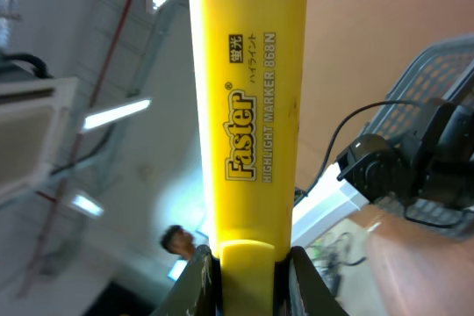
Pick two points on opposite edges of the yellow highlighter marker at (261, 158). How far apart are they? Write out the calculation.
Physical size ≈ 2.4 cm
Edges: (202, 158), (295, 158)
Apparent size = 295 - 202 = 93 px
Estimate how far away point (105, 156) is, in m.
4.40
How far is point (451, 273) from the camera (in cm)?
66.9
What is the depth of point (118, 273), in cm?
495.6
